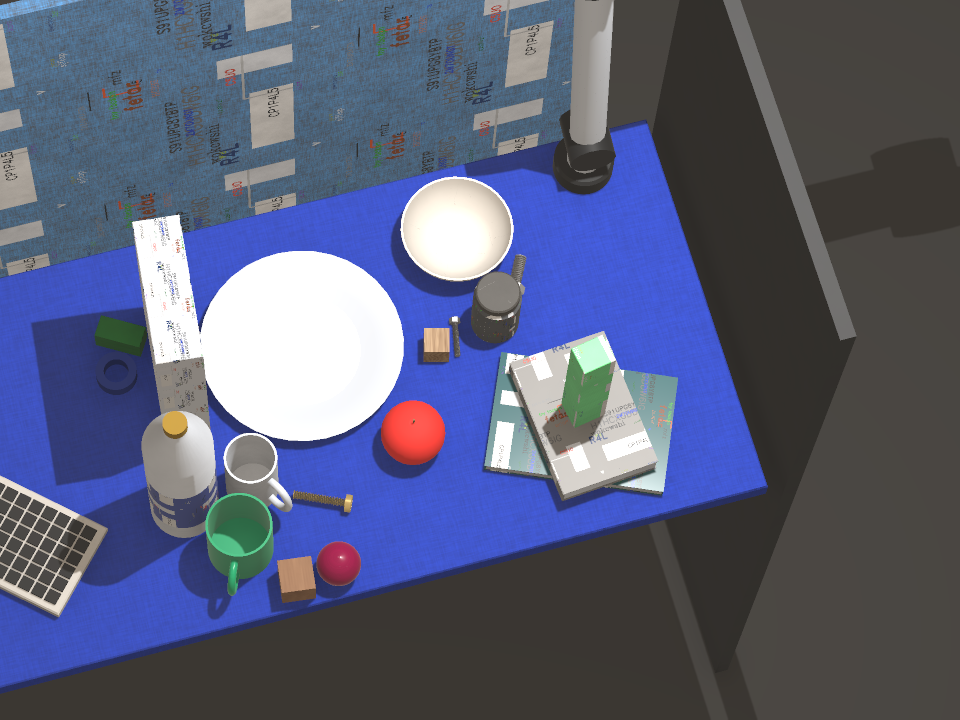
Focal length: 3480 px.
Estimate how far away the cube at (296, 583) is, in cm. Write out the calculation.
Actual span ~ 5.5 cm
Edges: (293, 558), (299, 600)
Span in the image = sqrt((299 - 293)**2 + (600 - 558)**2) = 42 px
Depth = focal length * actual span / span in the image = 3480 * 5.5 / 42 = 455.7 cm
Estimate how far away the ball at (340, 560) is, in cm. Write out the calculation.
Actual span ~ 5.3 cm
Edges: (323, 578), (353, 548)
Span in the image = sqrt((353 - 323)**2 + (578 - 548)**2) = 42 px
Depth = focal length * actual span / span in the image = 3480 * 5.3 / 42 = 439.1 cm
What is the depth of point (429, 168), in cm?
528.8
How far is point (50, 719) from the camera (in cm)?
524.6
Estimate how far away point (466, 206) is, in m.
4.616
